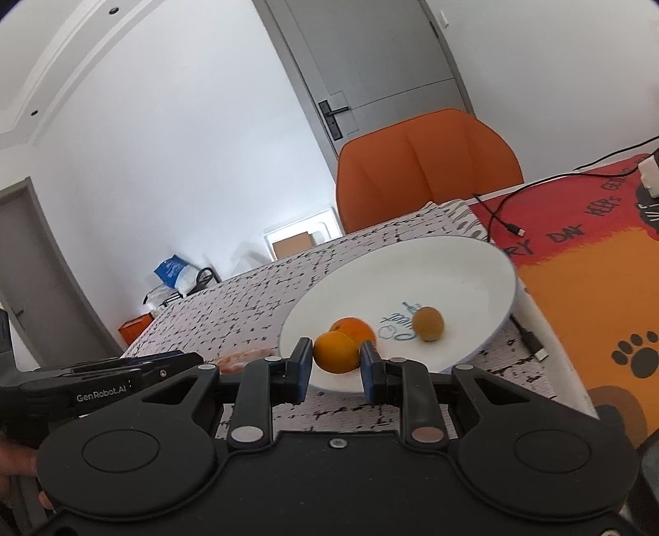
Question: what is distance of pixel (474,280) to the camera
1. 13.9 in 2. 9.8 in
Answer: 2. 9.8 in

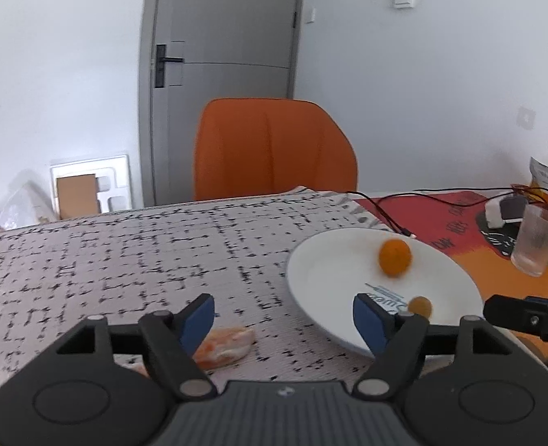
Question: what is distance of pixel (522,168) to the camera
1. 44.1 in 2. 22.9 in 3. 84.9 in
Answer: 2. 22.9 in

